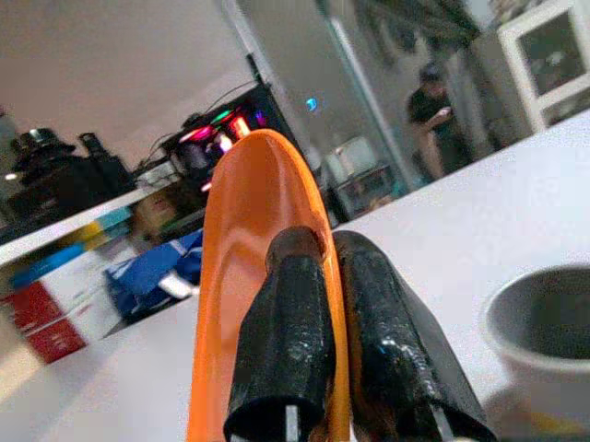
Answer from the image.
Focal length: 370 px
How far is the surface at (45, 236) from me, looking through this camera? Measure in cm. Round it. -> Roughly 89 centimetres.
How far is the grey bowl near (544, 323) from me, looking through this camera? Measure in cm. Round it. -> Roughly 22 centimetres.
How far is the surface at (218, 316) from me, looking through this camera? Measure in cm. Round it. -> Roughly 20 centimetres.
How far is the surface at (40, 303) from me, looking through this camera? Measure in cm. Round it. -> Roughly 90 centimetres.
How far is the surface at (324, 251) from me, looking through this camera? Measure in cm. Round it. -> Roughly 8 centimetres.
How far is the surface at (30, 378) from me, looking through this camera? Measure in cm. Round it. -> Roughly 90 centimetres.
